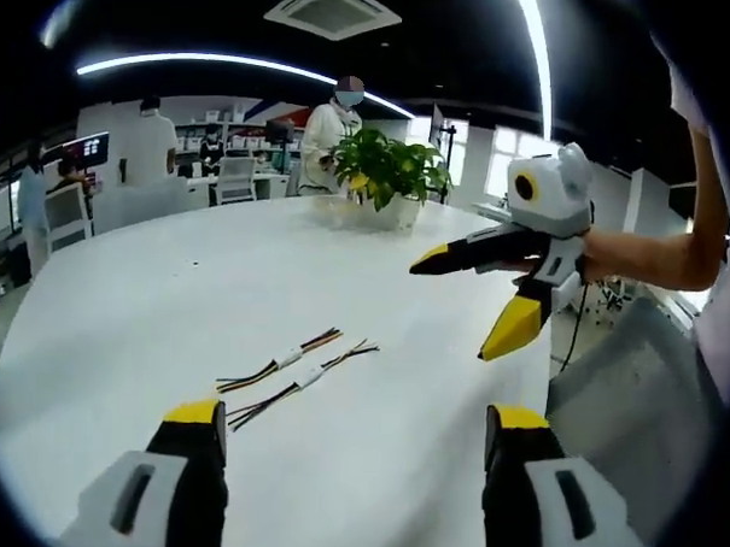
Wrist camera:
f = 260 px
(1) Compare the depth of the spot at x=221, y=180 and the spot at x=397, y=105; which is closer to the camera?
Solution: The spot at x=221, y=180
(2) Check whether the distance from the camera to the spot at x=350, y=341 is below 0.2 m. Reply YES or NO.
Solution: NO
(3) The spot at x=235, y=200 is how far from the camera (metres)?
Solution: About 3.13 m
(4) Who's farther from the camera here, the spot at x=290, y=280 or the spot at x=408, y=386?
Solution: The spot at x=290, y=280
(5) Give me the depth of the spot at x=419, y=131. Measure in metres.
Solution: About 5.78 m
